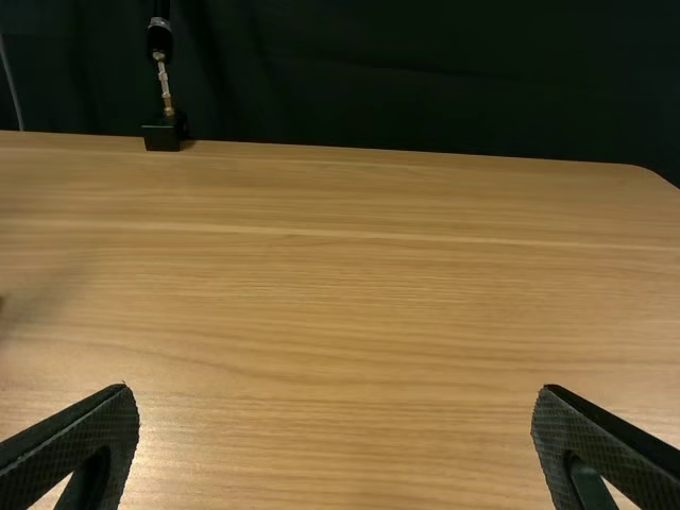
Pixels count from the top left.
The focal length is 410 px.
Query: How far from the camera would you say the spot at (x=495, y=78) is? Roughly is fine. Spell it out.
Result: Sixty-three centimetres.
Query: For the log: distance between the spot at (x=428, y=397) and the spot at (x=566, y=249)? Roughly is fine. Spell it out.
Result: Twenty-five centimetres.
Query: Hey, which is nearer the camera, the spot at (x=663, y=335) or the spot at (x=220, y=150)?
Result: The spot at (x=663, y=335).
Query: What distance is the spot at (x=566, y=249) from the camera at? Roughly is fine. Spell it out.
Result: Forty-two centimetres.
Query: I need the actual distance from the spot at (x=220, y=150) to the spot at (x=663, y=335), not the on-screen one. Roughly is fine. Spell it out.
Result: Fifty-three centimetres.
